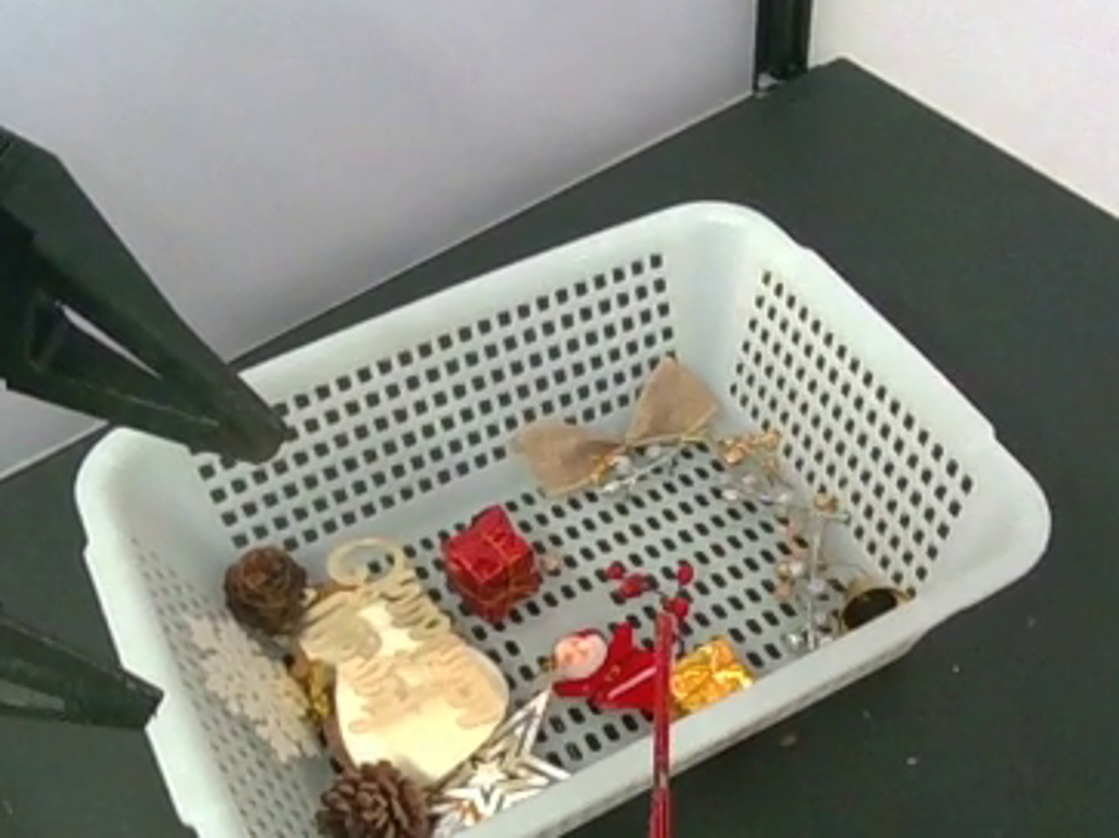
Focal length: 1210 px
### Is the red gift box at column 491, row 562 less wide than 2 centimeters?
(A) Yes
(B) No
(B)

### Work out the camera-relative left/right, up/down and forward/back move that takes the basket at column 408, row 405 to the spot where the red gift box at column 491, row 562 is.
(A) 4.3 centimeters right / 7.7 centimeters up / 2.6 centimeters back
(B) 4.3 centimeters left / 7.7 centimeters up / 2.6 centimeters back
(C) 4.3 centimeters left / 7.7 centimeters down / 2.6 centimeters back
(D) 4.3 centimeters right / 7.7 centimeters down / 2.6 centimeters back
(D)

